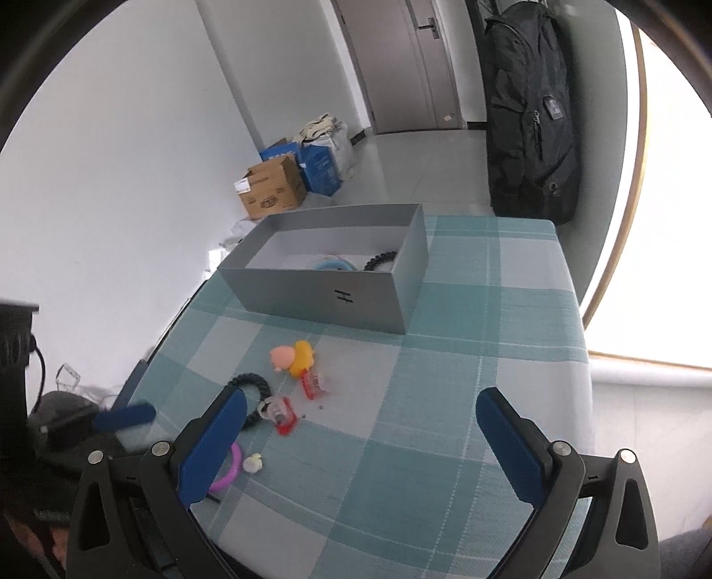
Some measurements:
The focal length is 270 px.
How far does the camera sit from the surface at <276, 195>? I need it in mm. 1072 mm
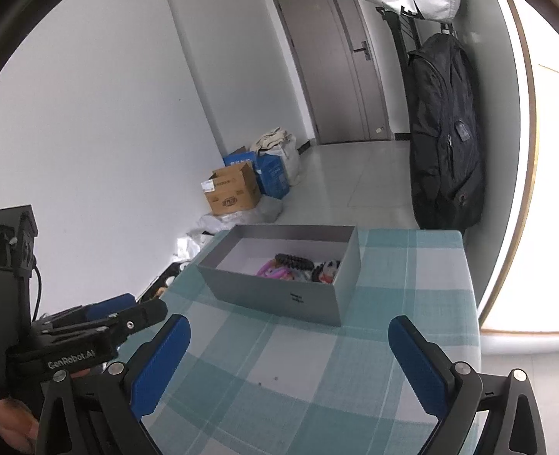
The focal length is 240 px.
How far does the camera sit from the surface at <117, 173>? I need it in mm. 877 mm
